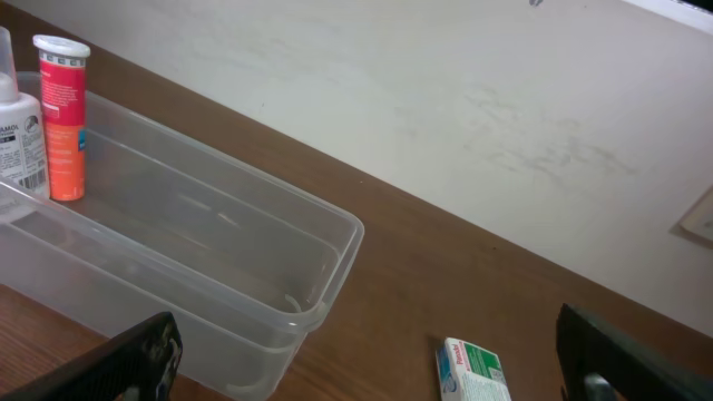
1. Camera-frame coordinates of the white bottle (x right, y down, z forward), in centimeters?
(-25.2, -3.3, 27.4)
